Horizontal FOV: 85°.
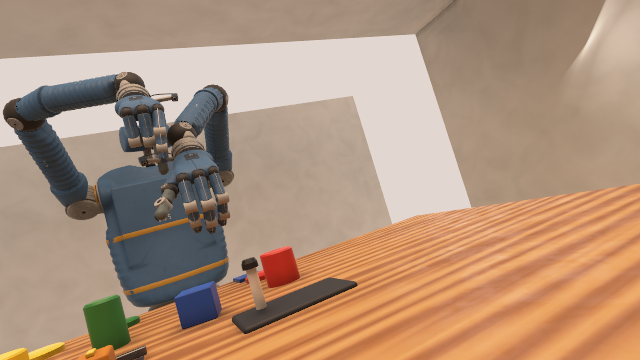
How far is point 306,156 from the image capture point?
18.141 ft

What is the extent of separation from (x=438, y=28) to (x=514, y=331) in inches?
165.11

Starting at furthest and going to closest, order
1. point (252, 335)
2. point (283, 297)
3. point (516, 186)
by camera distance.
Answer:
point (516, 186)
point (283, 297)
point (252, 335)

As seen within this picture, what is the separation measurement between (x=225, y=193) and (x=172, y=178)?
0.462ft

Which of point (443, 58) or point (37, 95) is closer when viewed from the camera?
point (37, 95)

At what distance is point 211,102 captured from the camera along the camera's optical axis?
1.217 meters

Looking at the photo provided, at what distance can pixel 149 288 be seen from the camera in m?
1.407

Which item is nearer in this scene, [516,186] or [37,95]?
[37,95]

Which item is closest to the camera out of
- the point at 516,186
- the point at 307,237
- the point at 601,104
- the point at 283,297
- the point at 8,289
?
the point at 283,297

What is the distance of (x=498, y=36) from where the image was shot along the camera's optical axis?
3.298m

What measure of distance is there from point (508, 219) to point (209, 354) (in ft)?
1.950

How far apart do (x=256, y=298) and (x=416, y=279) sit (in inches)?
9.02

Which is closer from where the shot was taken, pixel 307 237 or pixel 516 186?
pixel 516 186

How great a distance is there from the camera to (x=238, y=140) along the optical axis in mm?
5134

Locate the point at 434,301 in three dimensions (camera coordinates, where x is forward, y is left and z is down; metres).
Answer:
(0.375, -0.123, 0.130)

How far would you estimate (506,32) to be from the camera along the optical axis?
322.3 centimetres

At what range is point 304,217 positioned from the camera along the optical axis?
5327 millimetres

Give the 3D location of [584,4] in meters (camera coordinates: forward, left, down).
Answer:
(2.656, -2.008, -1.333)

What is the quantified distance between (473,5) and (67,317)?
548.5 centimetres

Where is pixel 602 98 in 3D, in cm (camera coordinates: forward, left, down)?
(269.1, -217.4, -62.7)

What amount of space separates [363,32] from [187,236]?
3.057 metres

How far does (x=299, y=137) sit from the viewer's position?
5.541 m

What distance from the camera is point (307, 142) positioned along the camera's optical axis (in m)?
5.582
